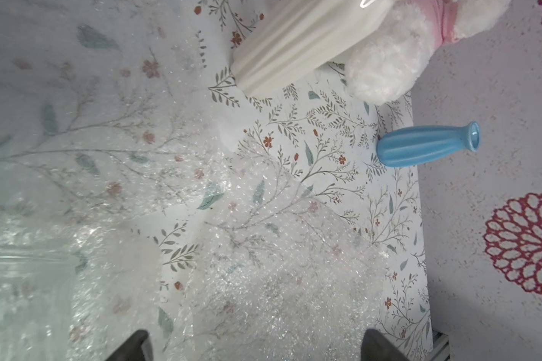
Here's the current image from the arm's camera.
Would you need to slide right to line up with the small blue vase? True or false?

true

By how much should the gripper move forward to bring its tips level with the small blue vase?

319 millimeters

